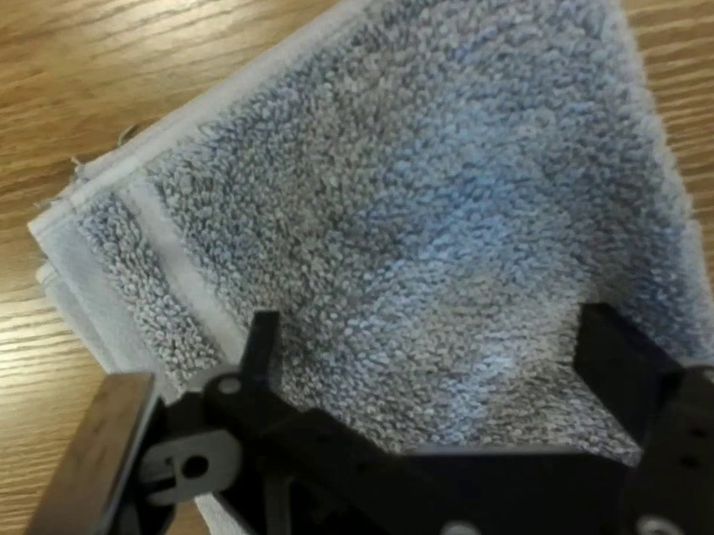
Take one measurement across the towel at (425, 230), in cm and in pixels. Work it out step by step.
Actual size ≈ 19.9 cm
Opposite edges: (31, 230), (699, 230)
Size in the image = 699 - 31 = 668 px
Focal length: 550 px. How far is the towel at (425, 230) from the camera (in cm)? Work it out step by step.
Distance from the camera = focal length × actual size / size in the image = 550 × 19.9 / 668 = 16.4 cm
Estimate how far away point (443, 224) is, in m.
0.16
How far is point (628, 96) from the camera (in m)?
0.15
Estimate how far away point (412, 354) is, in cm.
17.1
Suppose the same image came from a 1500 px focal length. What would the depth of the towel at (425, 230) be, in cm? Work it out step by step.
Distance from the camera = focal length × actual size / size in the image = 1500 × 19.9 / 668 = 44.7 cm
